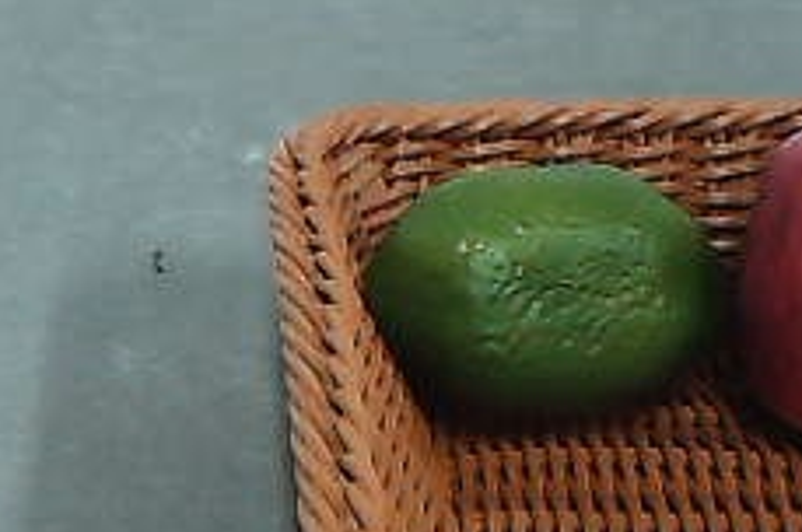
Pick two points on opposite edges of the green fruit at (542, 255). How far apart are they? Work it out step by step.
Physical size ≈ 5.6 cm
Edges: (542, 166), (542, 414)
Size in pixels = 414 - 166 = 248 px
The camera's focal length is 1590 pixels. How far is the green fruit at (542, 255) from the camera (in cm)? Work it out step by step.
Depth = focal length * physical size / size in pixels = 1590 * 5.6 / 248 = 35.9 cm
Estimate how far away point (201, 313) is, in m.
0.45
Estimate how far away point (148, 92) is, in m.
0.60
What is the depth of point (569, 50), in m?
0.64
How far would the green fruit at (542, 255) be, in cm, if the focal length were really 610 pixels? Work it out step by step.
Depth = focal length * physical size / size in pixels = 610 * 5.6 / 248 = 13.8 cm
